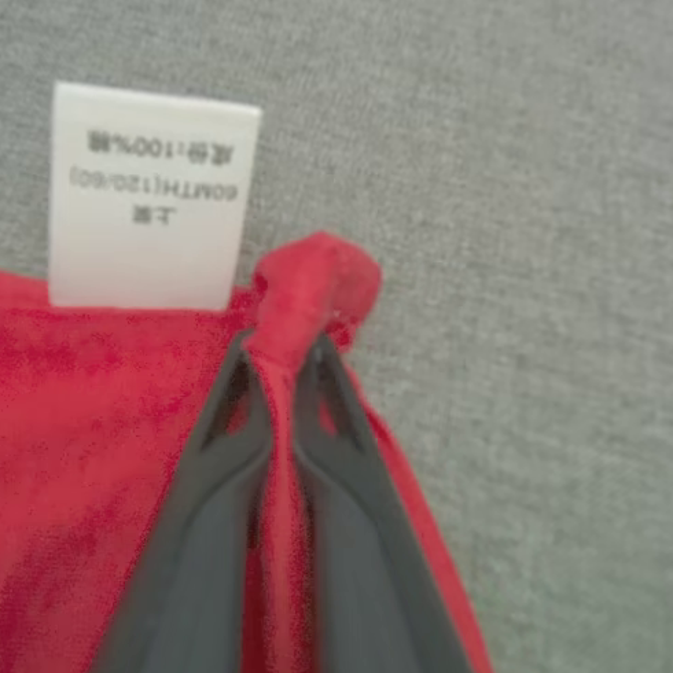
| the care label camera range | 8.6 cm |
| the care label breadth | 2.5 cm |
